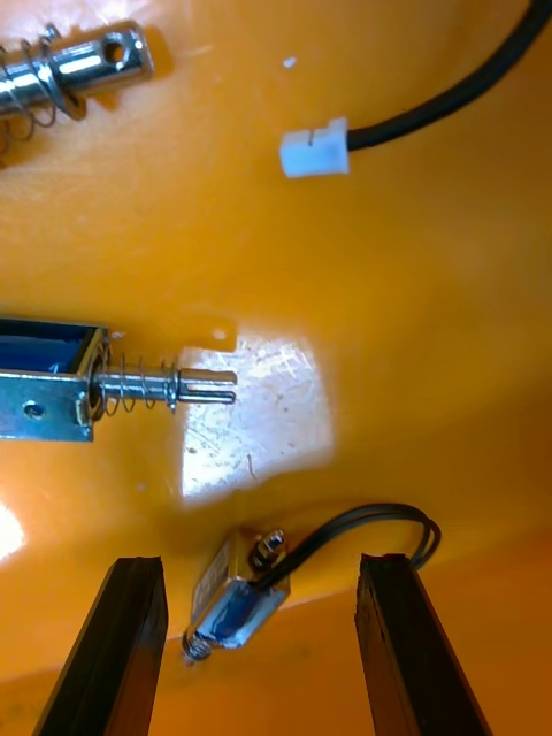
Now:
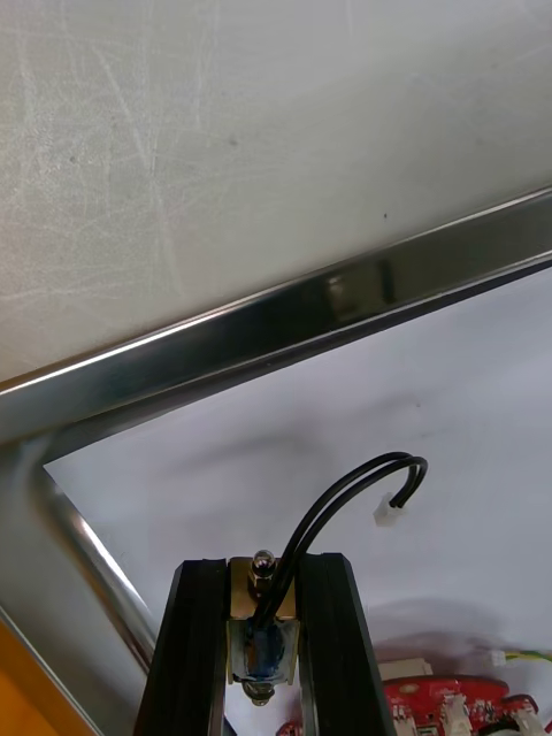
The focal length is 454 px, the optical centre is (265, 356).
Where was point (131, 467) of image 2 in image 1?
out of view
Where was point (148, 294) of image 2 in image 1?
out of view
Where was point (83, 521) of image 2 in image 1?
out of view
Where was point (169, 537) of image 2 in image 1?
out of view
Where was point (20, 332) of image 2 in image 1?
out of view
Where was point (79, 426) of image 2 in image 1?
out of view
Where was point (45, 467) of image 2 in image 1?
out of view
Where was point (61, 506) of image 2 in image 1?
out of view
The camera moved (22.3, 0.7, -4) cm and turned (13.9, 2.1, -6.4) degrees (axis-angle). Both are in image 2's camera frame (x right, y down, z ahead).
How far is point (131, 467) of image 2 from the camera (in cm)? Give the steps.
In image 1: out of view, so can't triangulate
Estimated depth: about 12.8 cm
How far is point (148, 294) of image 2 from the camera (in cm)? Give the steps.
In image 1: out of view, so can't triangulate
Estimated depth: about 11.3 cm
